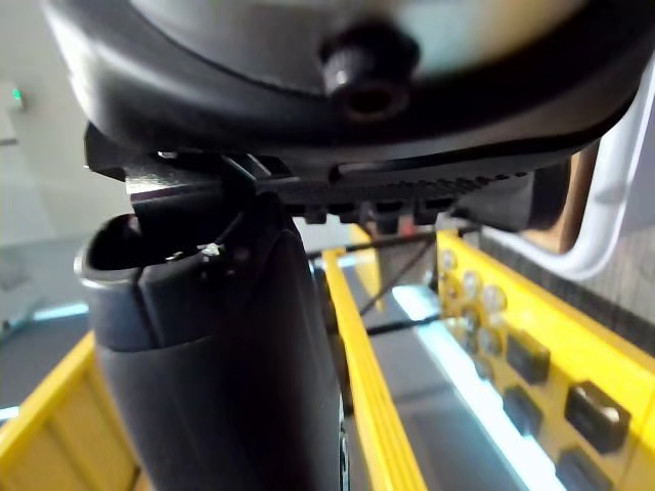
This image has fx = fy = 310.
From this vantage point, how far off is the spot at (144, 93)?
About 5.2 centimeters.
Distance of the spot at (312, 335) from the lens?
7.5 centimeters or so.
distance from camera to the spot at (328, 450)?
Roughly 8.1 centimeters.
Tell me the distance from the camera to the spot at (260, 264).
It's roughly 6.1 centimeters from the lens.
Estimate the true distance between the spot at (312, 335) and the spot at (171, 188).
4.6 centimeters
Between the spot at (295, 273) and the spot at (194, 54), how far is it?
Looks like 4.3 centimeters.
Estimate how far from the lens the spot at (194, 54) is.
4.8 centimeters or so.
